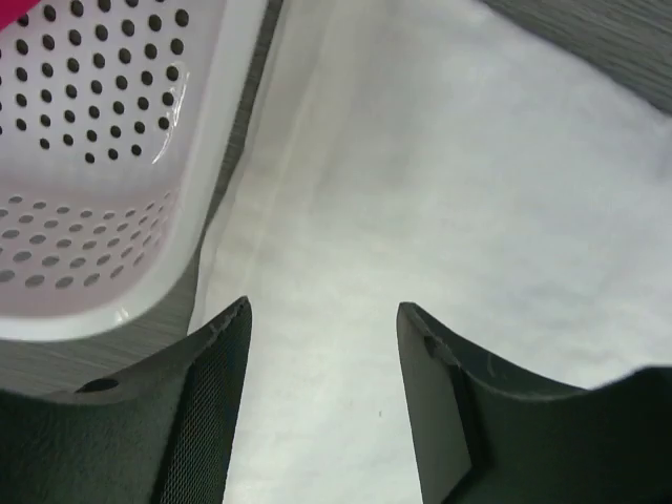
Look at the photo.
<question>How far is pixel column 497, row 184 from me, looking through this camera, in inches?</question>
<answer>8.9 in.</answer>
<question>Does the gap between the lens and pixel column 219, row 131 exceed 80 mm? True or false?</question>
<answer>True.</answer>
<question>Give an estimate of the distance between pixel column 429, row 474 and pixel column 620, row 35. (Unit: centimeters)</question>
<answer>21.2 cm.</answer>
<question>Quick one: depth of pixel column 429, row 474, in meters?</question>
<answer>0.101 m.</answer>
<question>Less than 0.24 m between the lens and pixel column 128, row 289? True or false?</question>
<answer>True.</answer>
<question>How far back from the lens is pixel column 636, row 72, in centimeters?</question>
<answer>20.0 cm.</answer>
